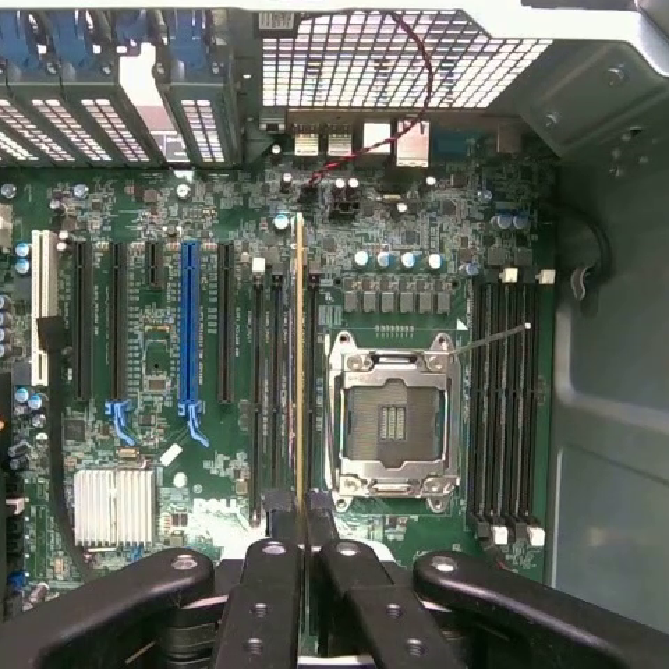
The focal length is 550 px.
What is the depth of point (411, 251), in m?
0.312
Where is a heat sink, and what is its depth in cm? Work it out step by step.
Pixel: (112, 506)
Edge pixels: (74, 508), (156, 508)
Span in the image = 156 - 74 = 82 px
Physical span ≈ 4.6 cm
Depth = focal length × physical span / span in the image = 550 × 4.6 / 82 = 30.9 cm
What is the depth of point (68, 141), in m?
0.269
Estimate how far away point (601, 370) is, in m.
0.276
